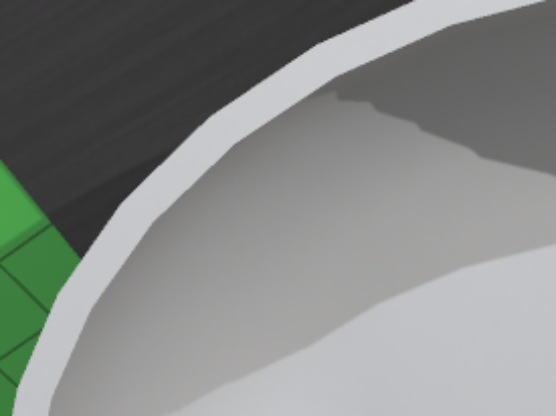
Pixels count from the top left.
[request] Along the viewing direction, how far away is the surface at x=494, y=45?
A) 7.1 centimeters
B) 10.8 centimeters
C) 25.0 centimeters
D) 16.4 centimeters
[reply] B) 10.8 centimeters
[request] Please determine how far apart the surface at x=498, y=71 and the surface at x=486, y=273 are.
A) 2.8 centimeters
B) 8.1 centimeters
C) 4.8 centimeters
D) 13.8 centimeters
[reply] A) 2.8 centimeters
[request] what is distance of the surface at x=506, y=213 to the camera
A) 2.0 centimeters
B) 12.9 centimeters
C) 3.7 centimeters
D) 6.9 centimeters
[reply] B) 12.9 centimeters
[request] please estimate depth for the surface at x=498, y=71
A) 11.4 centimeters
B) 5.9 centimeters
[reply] A) 11.4 centimeters
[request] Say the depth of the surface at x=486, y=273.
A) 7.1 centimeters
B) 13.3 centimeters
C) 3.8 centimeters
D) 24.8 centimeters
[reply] B) 13.3 centimeters
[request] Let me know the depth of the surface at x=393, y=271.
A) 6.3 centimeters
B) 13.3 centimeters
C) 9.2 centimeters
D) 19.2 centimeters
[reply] B) 13.3 centimeters
